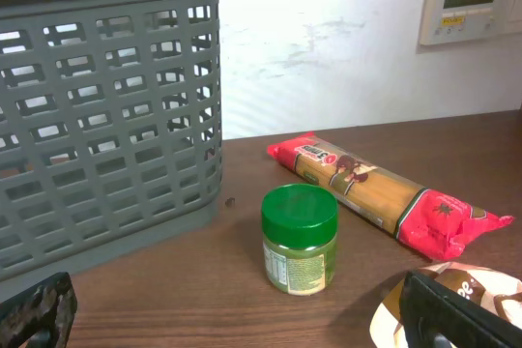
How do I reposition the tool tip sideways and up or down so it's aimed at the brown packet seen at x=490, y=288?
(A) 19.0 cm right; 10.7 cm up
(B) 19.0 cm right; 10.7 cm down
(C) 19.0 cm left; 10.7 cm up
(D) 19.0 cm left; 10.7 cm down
(B)
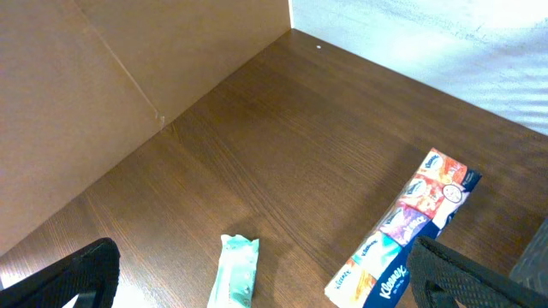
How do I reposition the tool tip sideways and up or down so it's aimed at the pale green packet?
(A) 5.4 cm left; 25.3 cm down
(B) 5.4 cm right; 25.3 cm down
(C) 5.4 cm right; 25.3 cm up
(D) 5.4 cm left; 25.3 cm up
(A)
